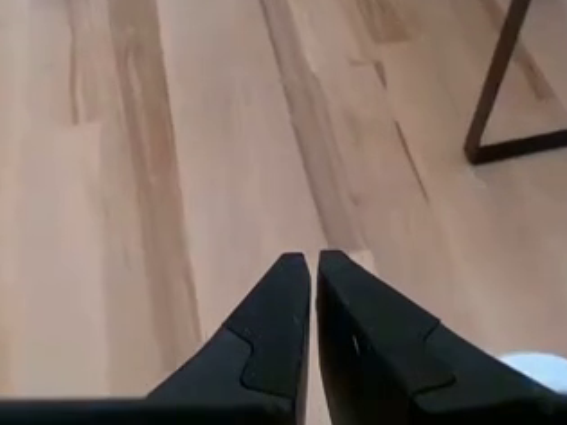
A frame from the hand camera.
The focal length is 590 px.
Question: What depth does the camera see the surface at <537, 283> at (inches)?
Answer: 11.1 in

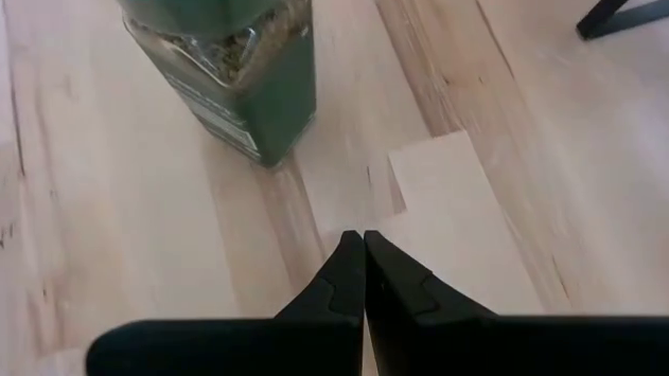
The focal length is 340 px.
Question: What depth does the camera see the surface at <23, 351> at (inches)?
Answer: 5.8 in

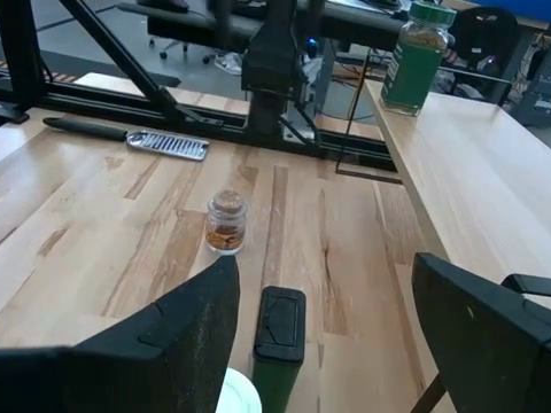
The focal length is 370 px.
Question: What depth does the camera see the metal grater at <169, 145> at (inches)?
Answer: 22.1 in

